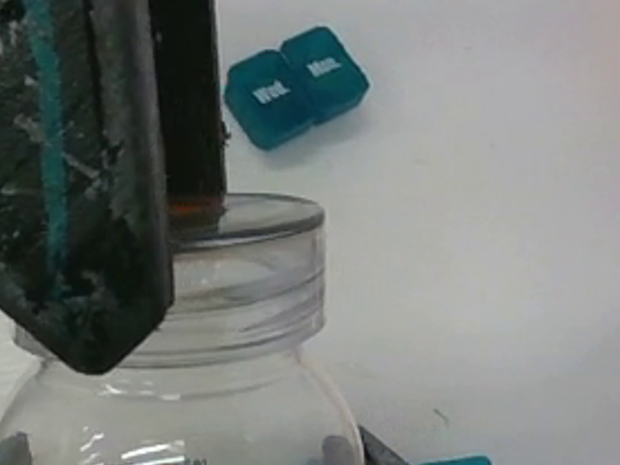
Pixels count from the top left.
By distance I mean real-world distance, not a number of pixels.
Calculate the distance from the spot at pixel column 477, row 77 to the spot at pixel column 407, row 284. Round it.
12cm

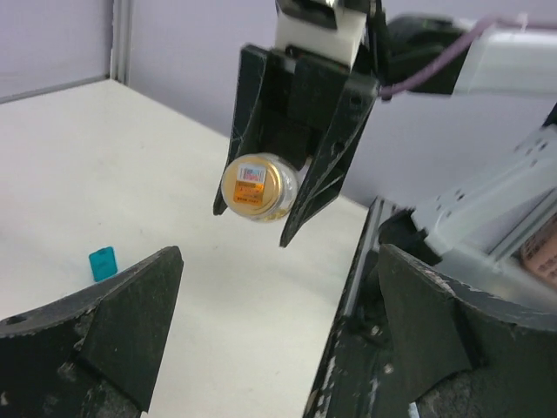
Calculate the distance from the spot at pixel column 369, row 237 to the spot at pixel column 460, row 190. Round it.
26cm

